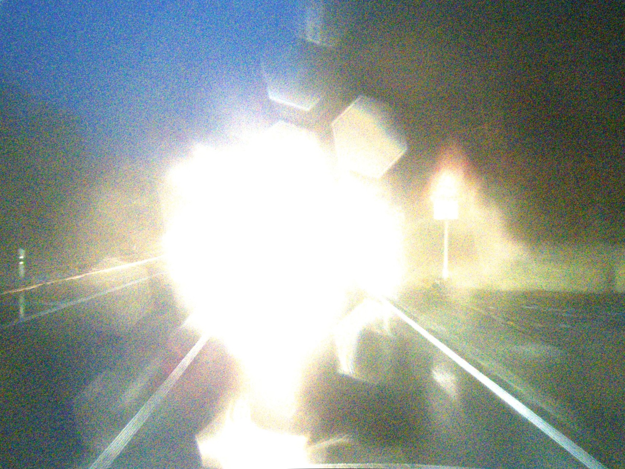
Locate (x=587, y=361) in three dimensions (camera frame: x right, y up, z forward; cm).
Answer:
(337, -148, 760)

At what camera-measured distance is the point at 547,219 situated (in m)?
16.4

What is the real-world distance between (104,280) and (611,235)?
15.2m

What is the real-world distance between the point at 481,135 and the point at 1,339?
44.4ft

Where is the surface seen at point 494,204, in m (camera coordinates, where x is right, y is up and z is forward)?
(5.37, 0.83, 18.37)

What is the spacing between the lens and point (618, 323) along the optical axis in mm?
10332

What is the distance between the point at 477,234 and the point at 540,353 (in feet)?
26.0

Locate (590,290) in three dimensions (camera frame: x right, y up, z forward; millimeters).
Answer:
(6574, -1266, 14687)

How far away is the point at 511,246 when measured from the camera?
53.3ft

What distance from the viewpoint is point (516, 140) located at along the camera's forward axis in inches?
779

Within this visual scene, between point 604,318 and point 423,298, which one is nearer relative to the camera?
point 604,318

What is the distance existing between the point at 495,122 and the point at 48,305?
1333cm

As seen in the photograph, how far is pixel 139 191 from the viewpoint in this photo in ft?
180

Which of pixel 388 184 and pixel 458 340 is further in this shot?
pixel 388 184

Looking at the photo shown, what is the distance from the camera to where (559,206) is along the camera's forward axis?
17.0m

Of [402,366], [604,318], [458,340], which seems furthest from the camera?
[604,318]

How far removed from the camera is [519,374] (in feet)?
22.8

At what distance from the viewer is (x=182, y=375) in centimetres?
711

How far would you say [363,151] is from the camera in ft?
157

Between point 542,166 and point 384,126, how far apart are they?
1402 cm

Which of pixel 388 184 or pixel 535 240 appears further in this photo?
pixel 388 184

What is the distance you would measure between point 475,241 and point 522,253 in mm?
1410

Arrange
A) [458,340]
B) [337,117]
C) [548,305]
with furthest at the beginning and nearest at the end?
[337,117] > [548,305] > [458,340]
